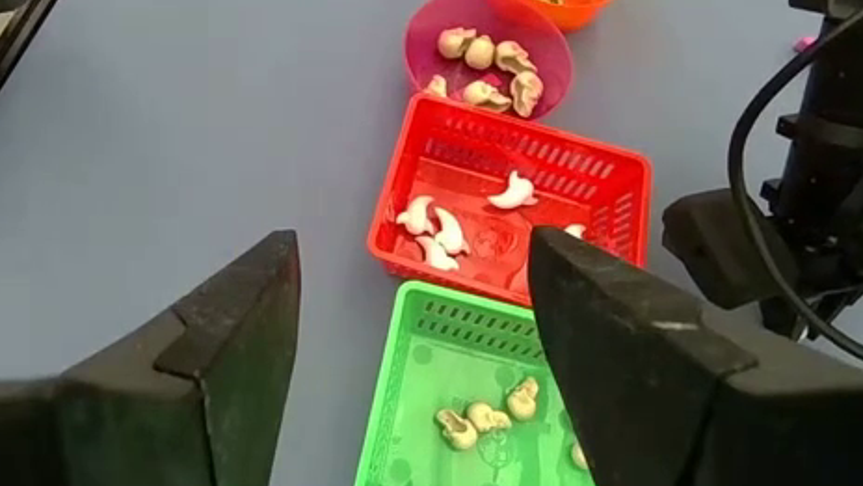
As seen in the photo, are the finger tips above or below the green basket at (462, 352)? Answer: above
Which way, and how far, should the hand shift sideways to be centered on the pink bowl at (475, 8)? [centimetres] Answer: 7.6 cm right
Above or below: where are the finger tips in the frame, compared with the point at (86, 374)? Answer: above
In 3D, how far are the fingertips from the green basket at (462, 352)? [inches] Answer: roughly 10.6 in
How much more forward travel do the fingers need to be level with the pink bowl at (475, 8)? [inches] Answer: roughly 14.3 in
